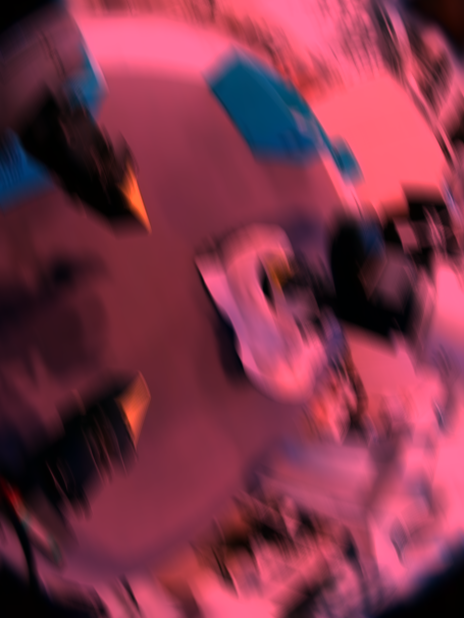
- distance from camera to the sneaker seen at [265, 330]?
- The depth of the sneaker seen at [265, 330] is 11.1 inches.
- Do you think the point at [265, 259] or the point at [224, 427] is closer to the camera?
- Comparing how far the point at [265, 259] and the point at [224, 427] are from the camera, the nearer is the point at [265, 259].
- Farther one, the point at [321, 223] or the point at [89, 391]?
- Of the point at [321, 223] and the point at [89, 391], the more remote from the camera is the point at [321, 223].
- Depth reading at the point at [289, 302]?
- Looking through the camera, the point at [289, 302] is about 11.3 inches away.
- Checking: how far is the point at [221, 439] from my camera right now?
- The point at [221, 439] has a depth from the camera of 12.1 inches.
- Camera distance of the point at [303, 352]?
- The estimated depth of the point at [303, 352] from the camera is 11.5 inches.
